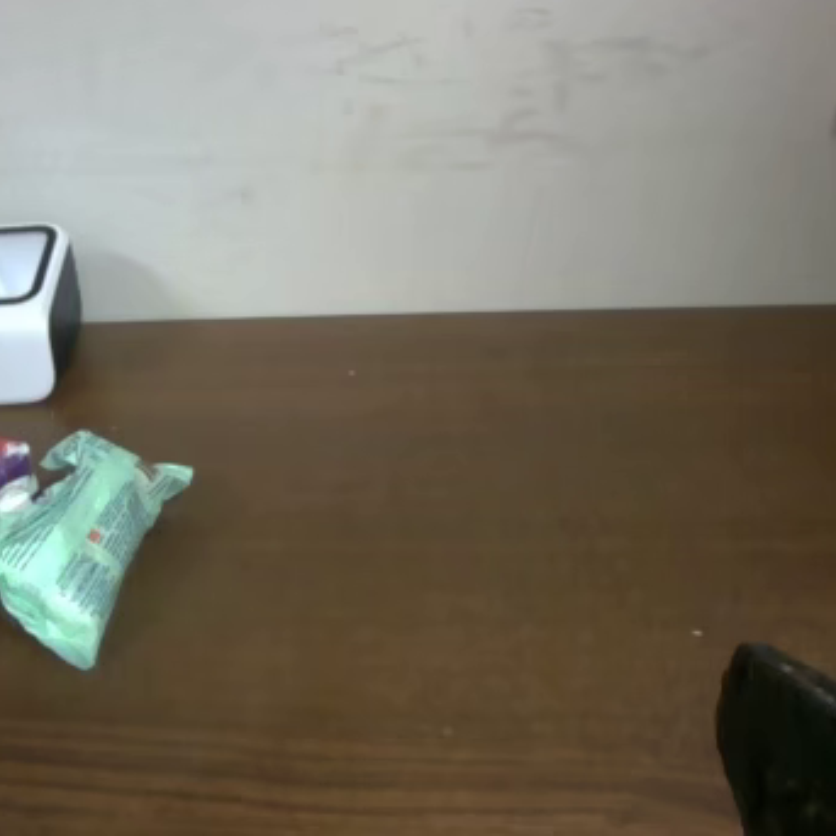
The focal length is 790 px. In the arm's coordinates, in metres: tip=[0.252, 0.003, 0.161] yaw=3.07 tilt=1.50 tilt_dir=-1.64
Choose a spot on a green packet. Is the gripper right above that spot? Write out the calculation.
Green packet: pixel (52, 552)
Spot straight below the gripper: below the picture
Offset right in the picture ≈ -0.118 m
Offset up in the picture ≈ 0.192 m
Picture right, in the arm's axes = (cos(yaw), sin(yaw)) = (cos(3.07), sin(3.07)) = (-0.997, 0.072)
Picture up, in the arm's axes = (-sin(yaw), cos(yaw)) = (-0.072, -0.997)
Move = offset right * picture right + offset up * picture up = -0.118 * (-0.997, 0.072) + 0.192 * (-0.072, -0.997) = (0.104, -0.200) m
New position = tip + move = (0.252, 0.003) + (0.104, -0.200) = (0.356, -0.197) m
Length of the move = sqrt(0.104^2 + (-0.200)^2) = 0.225 m
Lined up (within 0.02 m)? 0.225 >= 0.02, so no
